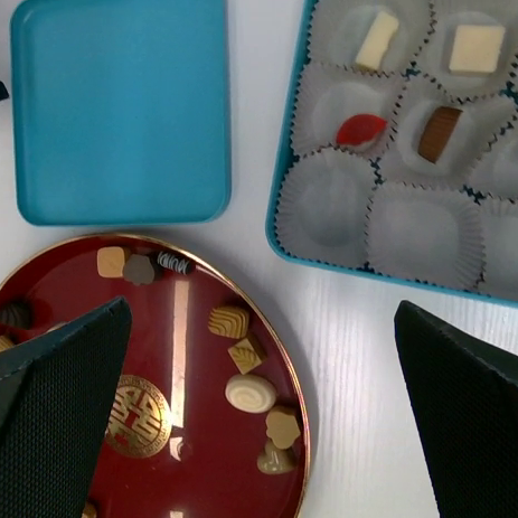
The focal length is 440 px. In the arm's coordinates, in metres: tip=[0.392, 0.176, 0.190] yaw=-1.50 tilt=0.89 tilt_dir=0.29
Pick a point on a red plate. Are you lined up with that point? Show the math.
Red plate: at (186, 471)
Where the gripper would land, going straight down: (327, 279)
Offset right in the picture ≈ -0.111 m
Offset up in the picture ≈ -0.157 m
Picture right, in the arm's axes = (cos(yaw), sin(yaw)) = (cos(-1.50), sin(-1.50)) = (0.071, -0.997)
Picture up, in the arm's axes = (-sin(yaw), cos(yaw)) = (0.997, 0.071)
Move = offset right * picture right + offset up * picture up = -0.111 * (0.071, -0.997) + (-0.157) * (0.997, 0.071) = (-0.164, 0.100) m
New position = tip + move = (0.392, 0.176) + (-0.164, 0.100) = (0.228, 0.276) m
Length of the move = sqrt((-0.164)^2 + 0.100^2) = 0.192 m
Lined up (within 0.02 m)? 0.192 >= 0.02, so no
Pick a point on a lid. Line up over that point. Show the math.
Lid: at (119, 74)
Where the gripper would land, going straight down: (327, 279)
Offset right in the picture ≈ -0.164 m
Offset up in the picture ≈ 0.160 m
Picture right, in the arm's axes = (cos(yaw), sin(yaw)) = (cos(-1.50), sin(-1.50)) = (0.071, -0.997)
Picture up, in the arm's axes = (-sin(yaw), cos(yaw)) = (0.997, 0.071)
Move = offset right * picture right + offset up * picture up = -0.164 * (0.071, -0.997) + 0.160 * (0.997, 0.071) = (0.148, 0.175) m
New position = tip + move = (0.392, 0.176) + (0.148, 0.175) = (0.540, 0.351) m
Length of the move = sqrt(0.148^2 + 0.175^2) = 0.229 m
Already lined up (within 0.02 m)? 0.229 >= 0.02, so no
